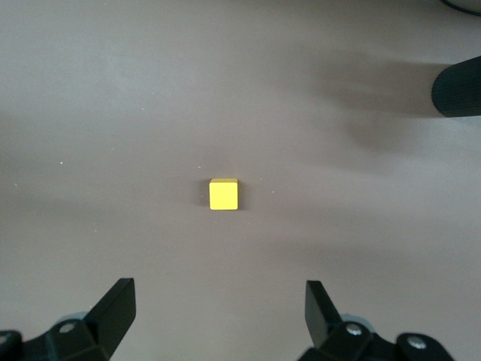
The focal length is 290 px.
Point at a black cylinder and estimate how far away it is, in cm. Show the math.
Location: (456, 86)
Opposite edges: (456, 64), (456, 116)
Size in the image = 116 - 64 = 52 px
Physical size ≈ 8.7 cm
Depth = focal length × physical size / size in the image = 290 × 8.7 / 52 = 48.5 cm
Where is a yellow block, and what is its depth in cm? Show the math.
Location: (222, 188)
Opposite edges: (210, 194), (237, 194)
Size in the image = 237 - 210 = 27 px
Physical size ≈ 4.8 cm
Depth = focal length × physical size / size in the image = 290 × 4.8 / 27 = 51.6 cm
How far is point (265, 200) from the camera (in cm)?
57.2
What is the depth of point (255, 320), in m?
0.619
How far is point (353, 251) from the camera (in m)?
0.591
